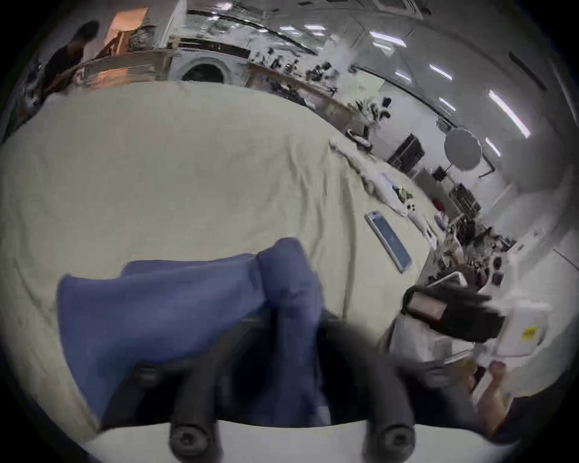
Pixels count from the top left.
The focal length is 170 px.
Is point x=371, y=296 nearer than 47 cm to the camera or not? Format: JSON
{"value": true}
How far does the camera sit from point x=195, y=163, in centimeters? Roughly is fine. Format: JSON
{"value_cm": 22}
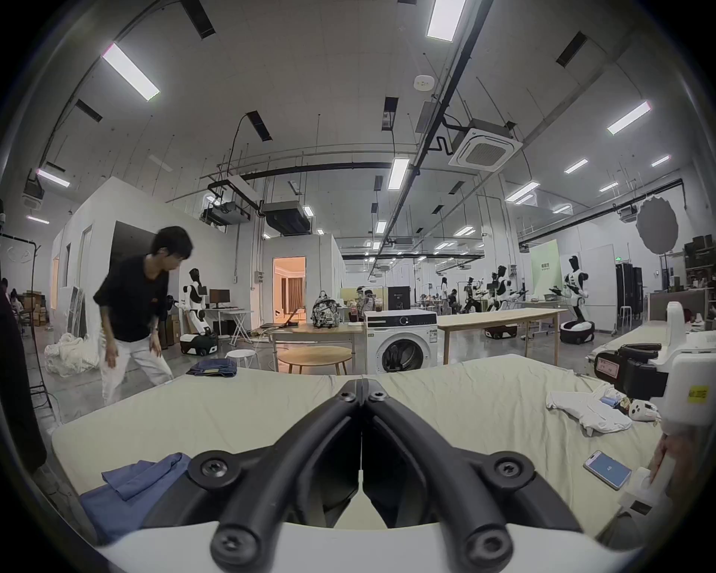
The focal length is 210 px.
Is point x=491, y=212 nearer than 500 cm to the camera or not? Format: JSON
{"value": false}
How far does the camera sit from point x=270, y=182, in centimeters? Roughly is fine. Format: JSON
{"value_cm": 612}
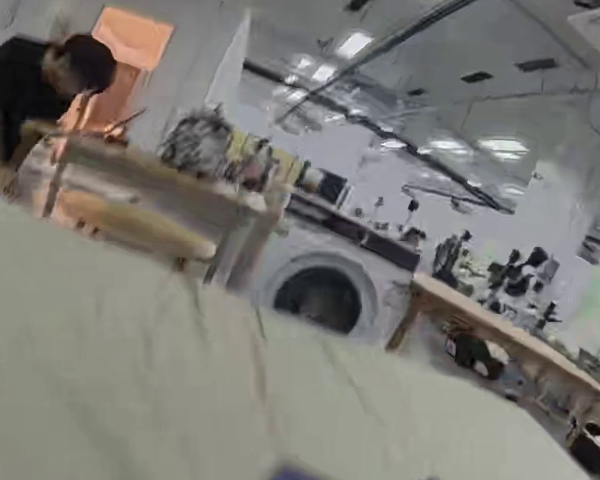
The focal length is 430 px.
Is point x=586, y=91 nearer than 900 cm to the camera or not? Format: JSON
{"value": true}
How far does the camera sit from point x=579, y=214, in centimeters? Roughly is fine. Format: JSON
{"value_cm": 650}
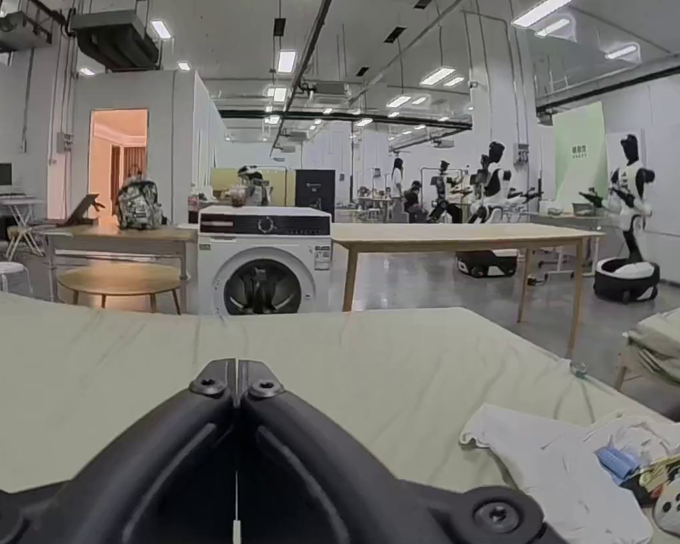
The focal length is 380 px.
Is point x=520, y=162 nearer than 300 cm to the camera or not? Format: JSON
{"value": false}
How far does the camera sit from point x=65, y=90, in centimeters? Roughly is fine. Format: JSON
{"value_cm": 475}
